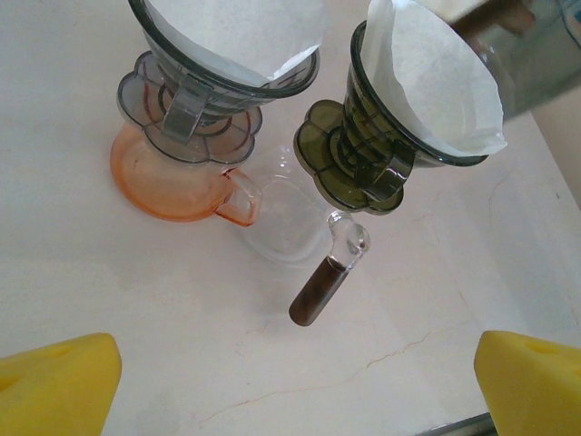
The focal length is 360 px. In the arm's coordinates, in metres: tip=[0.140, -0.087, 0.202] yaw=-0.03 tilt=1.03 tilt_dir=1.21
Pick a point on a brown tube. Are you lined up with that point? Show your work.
Brown tube: at (325, 281)
Spot straight below the gripper: (162, 386)
Offset right in the picture ≈ 0.089 m
Offset up in the picture ≈ 0.068 m
Picture right, in the arm's axes = (cos(yaw), sin(yaw)) = (cos(-0.03), sin(-0.03)) = (1.000, -0.030)
Picture up, in the arm's axes = (-sin(yaw), cos(yaw)) = (0.030, 1.000)
Move = offset right × picture right + offset up × picture up = 0.089 × (1.000, -0.030) + 0.068 × (0.030, 1.000) = (0.091, 0.065) m
Target = tip + move = (0.140, -0.087) + (0.091, 0.065) = (0.231, -0.022) m
Length of the move = √(0.091² + 0.065²) = 0.112 m
Lined up (within 0.02 m)? 0.112 ≥ 0.02, so no
